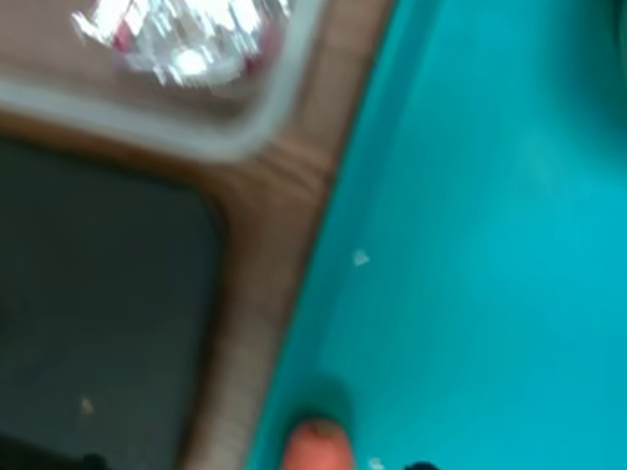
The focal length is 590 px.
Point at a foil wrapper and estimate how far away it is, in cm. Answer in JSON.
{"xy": [190, 13], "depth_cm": 24.2}
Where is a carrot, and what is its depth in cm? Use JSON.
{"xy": [318, 454], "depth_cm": 24.1}
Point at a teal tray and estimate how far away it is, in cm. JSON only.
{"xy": [568, 346], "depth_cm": 23.6}
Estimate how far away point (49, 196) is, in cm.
27.1
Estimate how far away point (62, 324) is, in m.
0.284
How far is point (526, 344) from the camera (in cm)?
24.0
